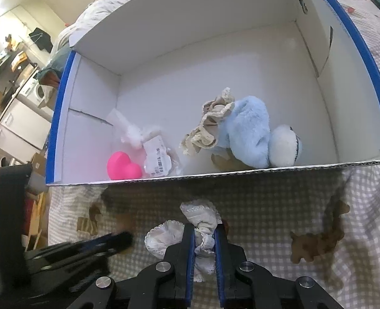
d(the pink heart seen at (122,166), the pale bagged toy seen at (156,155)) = 1.9 inches
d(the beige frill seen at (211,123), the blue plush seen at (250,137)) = 1.2 inches
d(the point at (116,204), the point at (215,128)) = 7.5 inches
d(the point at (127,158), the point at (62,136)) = 4.0 inches
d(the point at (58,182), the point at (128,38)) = 9.1 inches
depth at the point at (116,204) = 10.0 inches
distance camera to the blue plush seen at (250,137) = 5.5 inches
